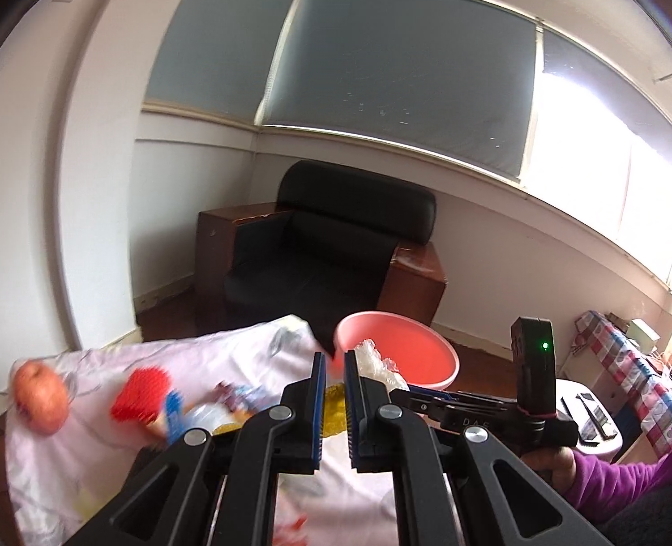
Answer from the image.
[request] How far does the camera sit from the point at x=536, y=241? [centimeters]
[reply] 123.7 centimeters
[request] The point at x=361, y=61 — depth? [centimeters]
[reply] 125.4 centimeters
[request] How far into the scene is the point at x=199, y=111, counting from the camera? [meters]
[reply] 1.017 meters
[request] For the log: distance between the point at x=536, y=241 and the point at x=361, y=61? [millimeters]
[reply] 1421 millimeters
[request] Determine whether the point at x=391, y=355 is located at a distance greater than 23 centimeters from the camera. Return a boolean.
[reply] true
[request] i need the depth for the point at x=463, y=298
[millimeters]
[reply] 1474 millimeters
